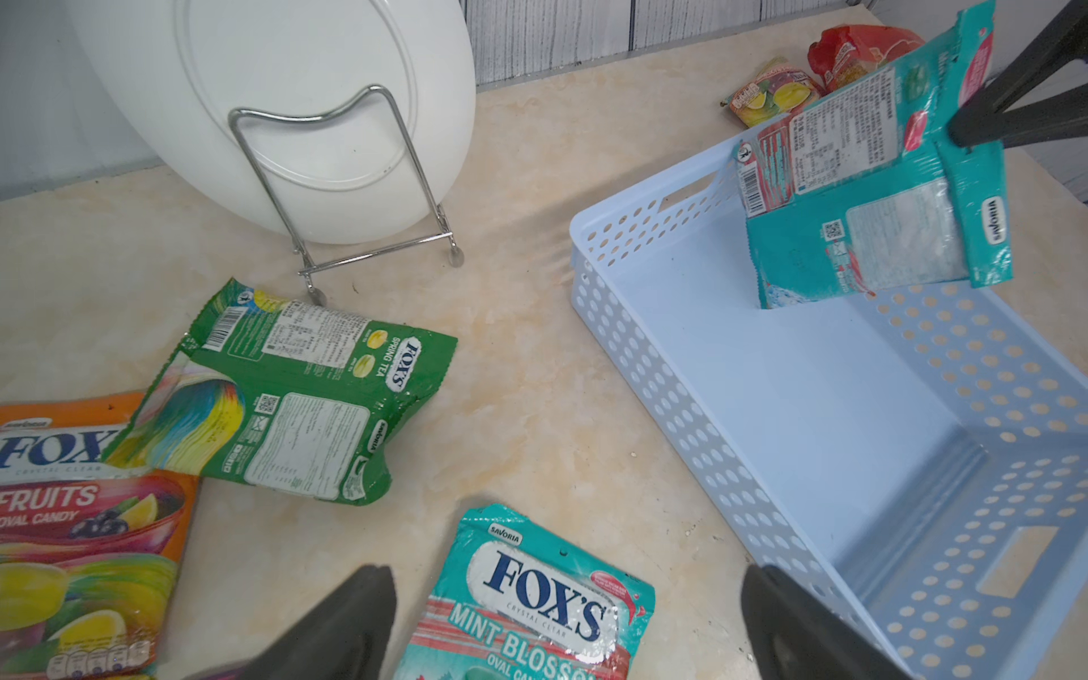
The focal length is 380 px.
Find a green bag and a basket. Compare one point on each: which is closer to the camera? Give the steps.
Green bag: at (289, 383), depth ~ 25.9 cm
Basket: at (874, 428), depth ~ 31.3 cm
Comparison: 25.9 < 31.3
Answer: green bag
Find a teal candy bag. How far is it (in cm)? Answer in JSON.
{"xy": [534, 612], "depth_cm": 23.1}
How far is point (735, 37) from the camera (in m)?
0.506
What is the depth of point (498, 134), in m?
0.389
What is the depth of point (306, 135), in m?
0.224
